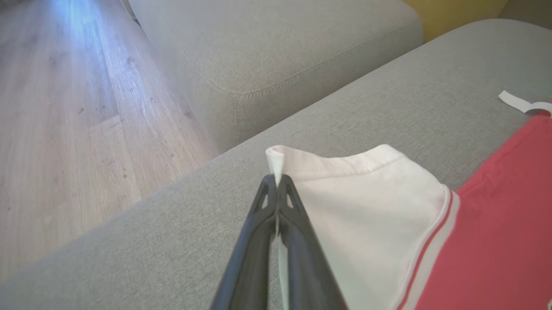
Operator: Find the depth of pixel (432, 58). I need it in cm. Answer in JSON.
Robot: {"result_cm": 33}
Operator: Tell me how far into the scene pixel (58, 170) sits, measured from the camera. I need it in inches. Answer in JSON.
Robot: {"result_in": 28}
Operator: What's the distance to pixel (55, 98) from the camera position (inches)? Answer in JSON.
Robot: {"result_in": 37}
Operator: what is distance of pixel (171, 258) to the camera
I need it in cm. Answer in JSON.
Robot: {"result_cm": 18}
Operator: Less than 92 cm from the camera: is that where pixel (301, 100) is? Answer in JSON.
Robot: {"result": true}
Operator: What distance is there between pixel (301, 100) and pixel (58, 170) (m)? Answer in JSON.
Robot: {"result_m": 0.88}
